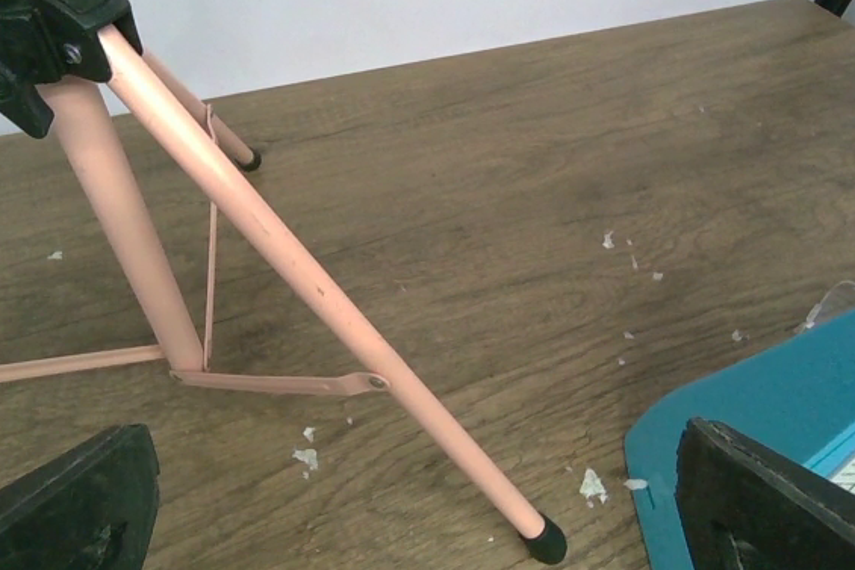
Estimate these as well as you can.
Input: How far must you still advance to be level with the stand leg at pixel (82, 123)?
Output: 12.7 centimeters
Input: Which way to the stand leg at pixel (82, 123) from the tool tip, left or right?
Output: left
